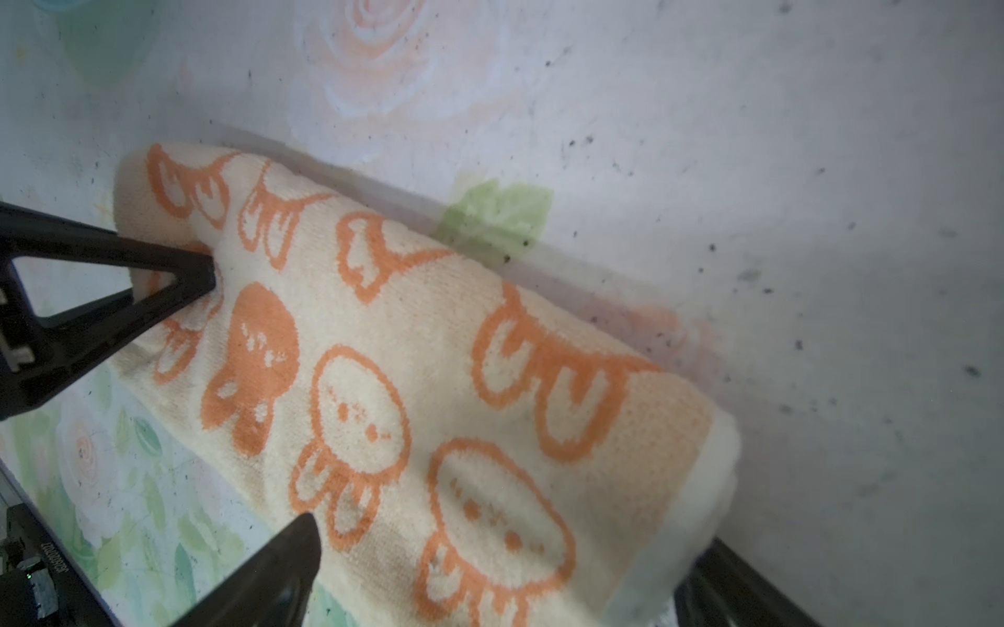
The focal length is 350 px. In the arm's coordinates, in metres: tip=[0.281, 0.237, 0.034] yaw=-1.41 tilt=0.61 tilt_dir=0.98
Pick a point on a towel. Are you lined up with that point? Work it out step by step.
Towel: at (510, 473)
Where the gripper would land if it went straight down: (494, 524)
Gap right in the picture ≈ 0.004 m
Gap up in the picture ≈ 0.014 m
Picture right, in the arm's axes = (cos(yaw), sin(yaw)) = (cos(-1.41), sin(-1.41)) = (0.160, -0.987)
Picture up, in the arm's axes = (-sin(yaw), cos(yaw)) = (0.987, 0.160)
Move = gap right × picture right + gap up × picture up = 0.004 × (0.160, -0.987) + 0.014 × (0.987, 0.160) = (0.014, -0.002) m
New position = tip + move = (0.281, 0.237) + (0.014, -0.002) = (0.295, 0.235) m
Length of the move = √(0.014² + (-0.002)²) = 0.014 m
Lined up (within 0.02 m)? 0.014 < 0.02, so yes
